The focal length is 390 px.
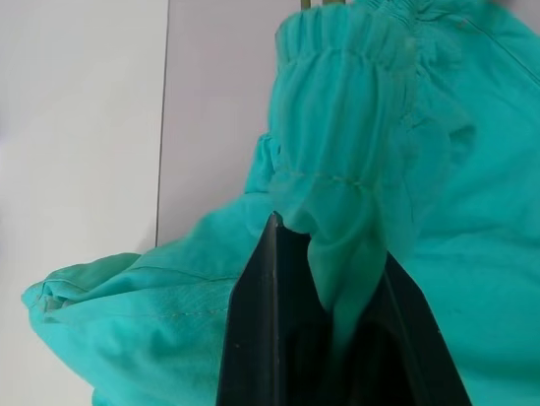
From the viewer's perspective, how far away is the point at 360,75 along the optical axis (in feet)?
0.211

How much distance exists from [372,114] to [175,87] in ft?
0.934

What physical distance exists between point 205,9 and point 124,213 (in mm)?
188

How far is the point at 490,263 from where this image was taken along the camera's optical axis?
19.5cm

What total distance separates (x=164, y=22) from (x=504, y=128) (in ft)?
0.945

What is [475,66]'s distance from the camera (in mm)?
221

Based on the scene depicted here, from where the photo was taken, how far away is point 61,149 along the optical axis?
0.349 metres

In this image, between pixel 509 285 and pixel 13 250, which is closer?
pixel 509 285

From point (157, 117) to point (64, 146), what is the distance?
0.332ft

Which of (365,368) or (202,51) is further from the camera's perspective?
(202,51)

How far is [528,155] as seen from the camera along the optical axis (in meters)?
0.207

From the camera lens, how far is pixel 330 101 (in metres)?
0.063

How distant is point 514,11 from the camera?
0.796 feet

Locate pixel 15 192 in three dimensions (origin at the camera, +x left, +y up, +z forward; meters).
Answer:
(0.238, 0.010, 0.358)

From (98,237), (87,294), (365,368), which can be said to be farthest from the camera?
(98,237)

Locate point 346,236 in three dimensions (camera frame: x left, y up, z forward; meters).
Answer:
(-0.012, -0.005, 0.063)

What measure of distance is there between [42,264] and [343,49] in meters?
0.339

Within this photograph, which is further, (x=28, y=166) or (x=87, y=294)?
(x=28, y=166)

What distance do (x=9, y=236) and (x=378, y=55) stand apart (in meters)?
0.382

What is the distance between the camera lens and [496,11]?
219 mm

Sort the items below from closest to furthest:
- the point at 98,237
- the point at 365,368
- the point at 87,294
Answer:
the point at 365,368 → the point at 87,294 → the point at 98,237

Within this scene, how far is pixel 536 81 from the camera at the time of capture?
0.694ft

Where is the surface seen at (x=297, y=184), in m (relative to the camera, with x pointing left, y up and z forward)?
(-0.005, 0.003, 0.064)
